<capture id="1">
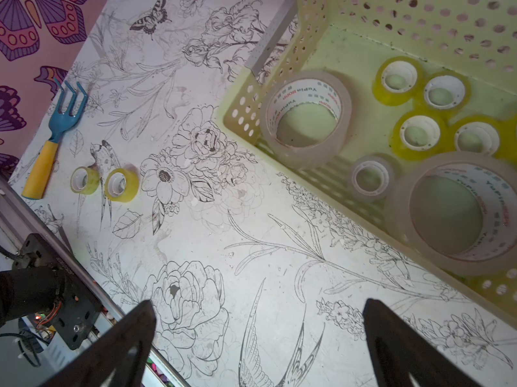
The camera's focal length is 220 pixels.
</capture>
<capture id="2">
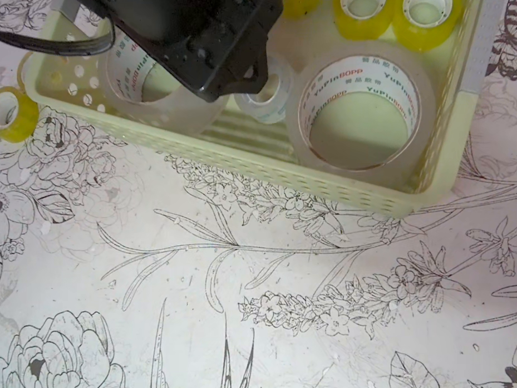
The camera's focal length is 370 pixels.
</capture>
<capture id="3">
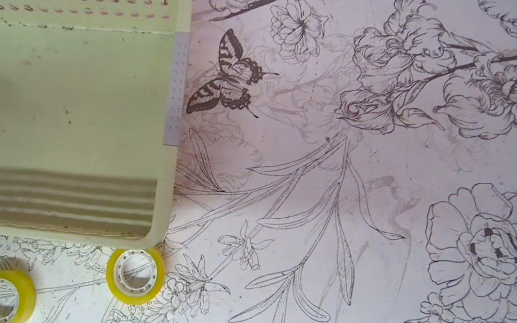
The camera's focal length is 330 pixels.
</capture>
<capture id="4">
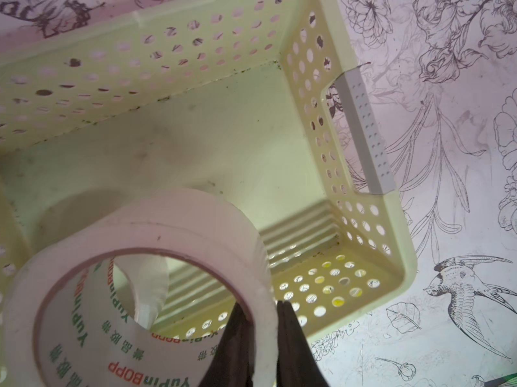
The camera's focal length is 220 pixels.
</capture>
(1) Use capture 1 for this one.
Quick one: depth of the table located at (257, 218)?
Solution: 11.0 inches
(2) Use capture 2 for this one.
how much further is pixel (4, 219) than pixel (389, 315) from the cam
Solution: 4.5 inches
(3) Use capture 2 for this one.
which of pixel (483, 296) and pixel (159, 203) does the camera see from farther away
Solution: pixel (159, 203)
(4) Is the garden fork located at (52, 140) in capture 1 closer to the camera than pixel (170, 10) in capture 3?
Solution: nope
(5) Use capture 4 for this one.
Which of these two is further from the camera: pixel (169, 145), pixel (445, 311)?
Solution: pixel (445, 311)
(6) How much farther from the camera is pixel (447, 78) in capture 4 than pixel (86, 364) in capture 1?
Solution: 6.9 inches
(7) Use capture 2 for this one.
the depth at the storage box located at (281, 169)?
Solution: 8.8 inches
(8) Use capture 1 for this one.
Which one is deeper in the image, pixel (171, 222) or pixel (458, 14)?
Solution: pixel (171, 222)
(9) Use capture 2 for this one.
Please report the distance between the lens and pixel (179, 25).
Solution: 7.7 inches
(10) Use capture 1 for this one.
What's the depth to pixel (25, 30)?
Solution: 16.4 inches
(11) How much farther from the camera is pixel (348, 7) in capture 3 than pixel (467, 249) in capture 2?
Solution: 4.2 inches
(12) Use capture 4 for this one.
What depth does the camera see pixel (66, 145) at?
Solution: 7.5 inches
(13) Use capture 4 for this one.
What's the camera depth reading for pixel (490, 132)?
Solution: 9.8 inches
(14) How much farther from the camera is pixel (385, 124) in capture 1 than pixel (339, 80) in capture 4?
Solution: 4.5 inches
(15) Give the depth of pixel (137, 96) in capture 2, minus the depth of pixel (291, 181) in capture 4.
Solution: 5.2 inches
